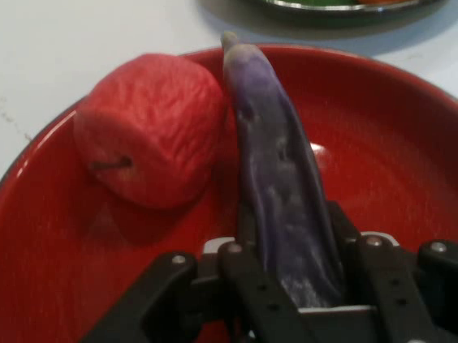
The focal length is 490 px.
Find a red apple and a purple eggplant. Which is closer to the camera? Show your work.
Red apple: pixel (150, 127), depth ≈ 21.4 cm
Purple eggplant: pixel (280, 173), depth ≈ 18.6 cm
Compare the depths: 18.6 < 21.4
Answer: purple eggplant
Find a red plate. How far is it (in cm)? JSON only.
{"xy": [27, 271], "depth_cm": 22.1}
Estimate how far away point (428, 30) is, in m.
0.347
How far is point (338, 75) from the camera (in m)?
0.281
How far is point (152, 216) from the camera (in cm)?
25.2
